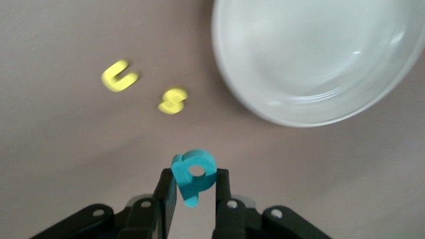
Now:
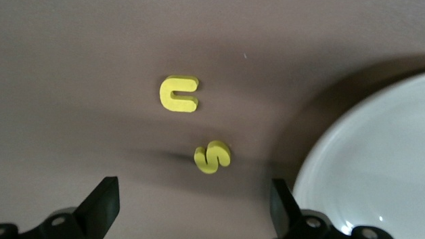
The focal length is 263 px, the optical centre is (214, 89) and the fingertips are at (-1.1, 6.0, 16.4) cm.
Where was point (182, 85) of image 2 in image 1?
[116, 69]
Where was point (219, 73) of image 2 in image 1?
[133, 45]
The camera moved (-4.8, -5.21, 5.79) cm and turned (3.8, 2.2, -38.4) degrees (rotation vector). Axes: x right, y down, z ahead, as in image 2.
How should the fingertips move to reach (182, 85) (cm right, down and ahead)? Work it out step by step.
Same point in image 1: (116, 69)
Lens distortion: small
Corrected for the turn = (116, 69) rotated by (-3.8, -2.2, 38.4) degrees = (134, 25)
Disparity in y = 25 - 85 = -60 px
Pixels from centre = 25 - 89 = -64 px
Depth = (focal length * move down - pixels from centre * move ahead) / disparity = (263 * (-5.21) - (-64) * 5.79) / (-60) = (-1370.23 - (-370.56)) / (-60) = -999.67 / (-60) = 16.7 cm
Right of the camera = (x - centre x) * depth / focal length = (182 - 214) * 16.7 / 263 = -2.0 cm
Down from the camera = (y - centre y) * depth / focal length = (85 - 89) * 16.7 / 263 = -0.3 cm
From the fingertips = (right, down, depth) - fingertips = (-2.0, -0.3, 16.7) - (-1.1, 6.0, 16.4) = (-0.9, -6.3, 0.3) cm
Between the fingers? no
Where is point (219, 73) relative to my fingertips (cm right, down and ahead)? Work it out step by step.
Same point in image 1: (133, 45)
Lens distortion: small
Corrected for the turn = (133, 45) rotated by (-3.8, -2.2, 38.4) degrees = (163, 18)
Disparity in x = 163 - 219 = -56 px
Pixels from centre = 163 - 214 = -51 px
Depth = (focal length * move right - pixels from centre * move ahead) / disparity = (263 * (-4.8) - (-51) * 5.79) / (-56) = (-1262.4 - (-295.29)) / (-56) = -967.11 / (-56) = 17.3 cm
Right of the camera = (x - centre x) * depth / focal length = (219 - 214) * 17.3 / 263 = 0.3 cm
Down from the camera = (y - centre y) * depth / focal length = (73 - 89) * 17.3 / 263 = -1.1 cm
From the fingertips = (right, down, depth) - fingertips = (0.3, -1.1, 17.3) - (-1.1, 6.0, 16.4) = (1.4, -7.1, 0.9) cm
Between the fingers? no
